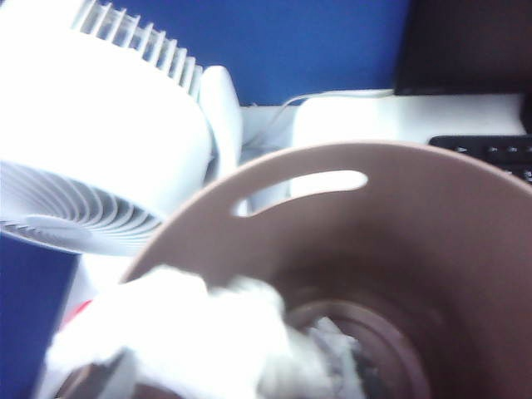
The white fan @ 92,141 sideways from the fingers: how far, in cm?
10.5 to the left

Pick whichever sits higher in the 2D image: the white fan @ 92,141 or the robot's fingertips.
the white fan @ 92,141

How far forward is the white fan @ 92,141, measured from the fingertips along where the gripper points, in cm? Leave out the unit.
15.9

